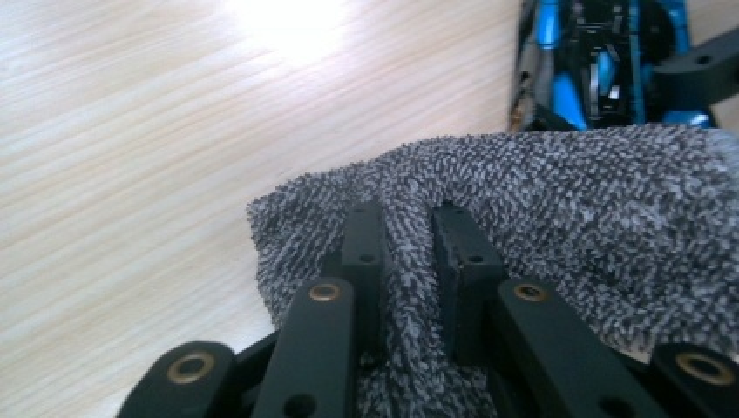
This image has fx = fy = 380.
Q: Compute the depth of point (131, 20) in camera coordinates.
A: 0.186 m.
Q: Compute the depth of the grey looped-pile terry cloth at pixel (560, 229) in camera coordinates.
A: 0.087 m.
Q: Compute the depth of point (598, 255) in camera coordinates.
A: 0.085 m.
Q: Compute the depth of point (93, 265) in camera coordinates.
A: 0.131 m.
Q: Compute the depth of point (161, 159) in camera coordinates.
A: 0.151 m.
Q: Compute the depth of point (464, 65) in camera coordinates.
A: 0.177 m.
